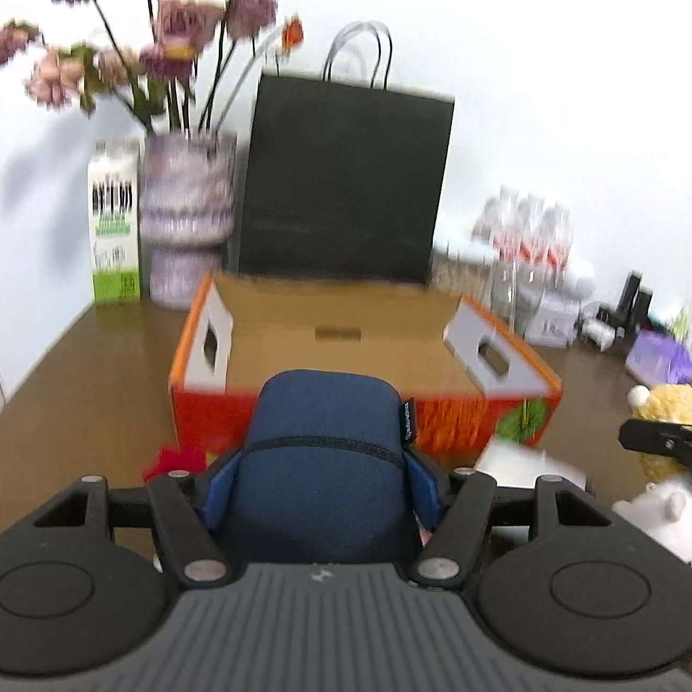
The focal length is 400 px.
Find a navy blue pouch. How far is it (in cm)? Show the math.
Location: (327, 458)
Edge pixels: (215, 469), (406, 465)
Apparent size = sqrt((406 - 215)**2 + (469 - 465)**2) = 191 px
Real size ~ 6.1 cm
Distance = focal length * real size / apparent size = 400 * 6.1 / 191 = 12.8 cm
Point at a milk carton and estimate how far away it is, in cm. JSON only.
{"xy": [114, 224], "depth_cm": 46.9}
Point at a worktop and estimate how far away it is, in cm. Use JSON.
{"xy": [76, 384], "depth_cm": 34.5}
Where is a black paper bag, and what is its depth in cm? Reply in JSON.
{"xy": [343, 187], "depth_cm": 47.1}
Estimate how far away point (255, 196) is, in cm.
46.4
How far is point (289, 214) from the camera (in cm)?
48.0
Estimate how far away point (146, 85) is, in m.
0.39
